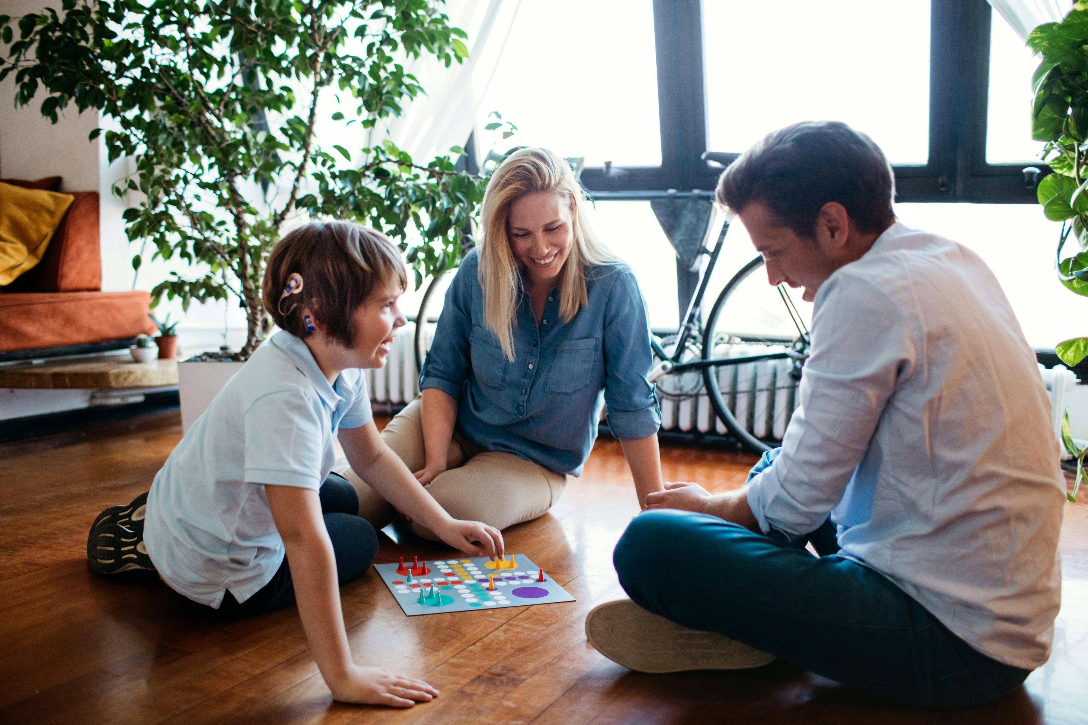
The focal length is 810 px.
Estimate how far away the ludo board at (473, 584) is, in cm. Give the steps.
Endpoints: (374, 564), (573, 599)
Real size ~ 38.4 cm
Apparent size = sqrt((573 - 374)**2 + (599 - 564)**2) = 202 px
Depth = focal length * real size / apparent size = 810 * 38.4 / 202 = 154.0 cm
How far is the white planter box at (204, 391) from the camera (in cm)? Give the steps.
Endpoints: (243, 363), (184, 433)
Real size ~ 29.5 cm
Apparent size = sqrt((243 - 184)**2 + (433 - 363)**2) = 92 px
Depth = focal length * real size / apparent size = 810 * 29.5 / 92 = 259.7 cm
